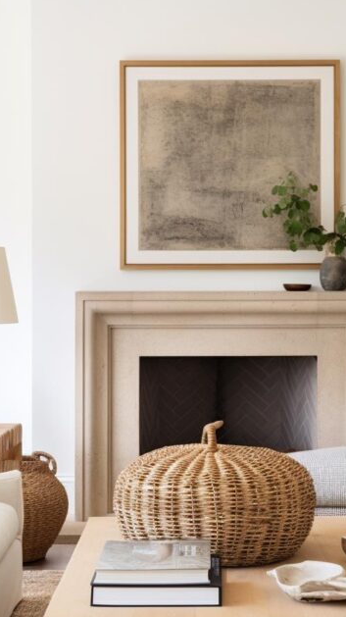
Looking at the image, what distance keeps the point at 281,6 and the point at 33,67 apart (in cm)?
122

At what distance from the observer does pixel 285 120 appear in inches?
185

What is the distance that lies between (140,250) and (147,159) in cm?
44

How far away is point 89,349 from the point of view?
4582mm

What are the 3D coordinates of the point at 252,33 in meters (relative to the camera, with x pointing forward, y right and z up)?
(4.70, 0.38, 1.31)

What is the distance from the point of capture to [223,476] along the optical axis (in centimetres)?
201

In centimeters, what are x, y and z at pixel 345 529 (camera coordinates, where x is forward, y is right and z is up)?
(250, 45, -58)

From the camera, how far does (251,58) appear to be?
4709 mm

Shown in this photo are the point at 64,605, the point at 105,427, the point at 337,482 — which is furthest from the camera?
the point at 105,427

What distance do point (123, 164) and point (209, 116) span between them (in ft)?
1.55

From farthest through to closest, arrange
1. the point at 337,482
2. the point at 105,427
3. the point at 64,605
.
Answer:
the point at 105,427
the point at 337,482
the point at 64,605

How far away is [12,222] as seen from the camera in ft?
16.7

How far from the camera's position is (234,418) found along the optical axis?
506 cm

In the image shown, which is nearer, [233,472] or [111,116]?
[233,472]

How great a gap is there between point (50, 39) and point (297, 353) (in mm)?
1915

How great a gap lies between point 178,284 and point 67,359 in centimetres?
65

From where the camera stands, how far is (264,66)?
468cm

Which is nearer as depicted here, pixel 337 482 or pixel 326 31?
pixel 337 482

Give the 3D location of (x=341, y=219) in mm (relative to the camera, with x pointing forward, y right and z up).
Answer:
(4551, 789, 416)

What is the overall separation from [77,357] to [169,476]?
2.58 m

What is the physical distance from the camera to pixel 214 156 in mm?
4694

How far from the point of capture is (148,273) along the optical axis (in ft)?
15.4

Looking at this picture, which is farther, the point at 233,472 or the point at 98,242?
the point at 98,242
